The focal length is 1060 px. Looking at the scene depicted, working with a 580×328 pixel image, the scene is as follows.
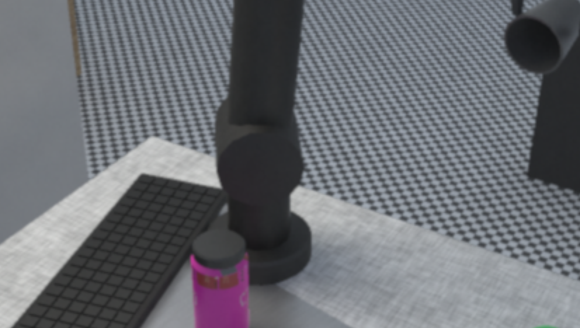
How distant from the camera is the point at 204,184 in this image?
4.808 feet

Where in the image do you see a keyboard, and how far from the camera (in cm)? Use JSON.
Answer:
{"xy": [96, 302], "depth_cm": 122.9}

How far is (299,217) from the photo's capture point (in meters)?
1.339

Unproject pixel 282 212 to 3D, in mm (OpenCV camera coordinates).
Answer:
(-8, 58, 1268)

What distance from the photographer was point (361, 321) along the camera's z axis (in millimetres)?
1226

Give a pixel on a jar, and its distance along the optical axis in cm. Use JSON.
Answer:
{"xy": [221, 289], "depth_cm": 113.1}

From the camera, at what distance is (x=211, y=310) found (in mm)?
1148

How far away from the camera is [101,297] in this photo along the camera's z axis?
1235 mm

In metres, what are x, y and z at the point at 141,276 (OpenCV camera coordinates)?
(-0.175, 0.134, 1.268)

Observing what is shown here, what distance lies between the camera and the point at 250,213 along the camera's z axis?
1.253m

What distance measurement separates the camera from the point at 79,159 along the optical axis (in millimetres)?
1678

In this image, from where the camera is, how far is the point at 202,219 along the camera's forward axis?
137.2 centimetres
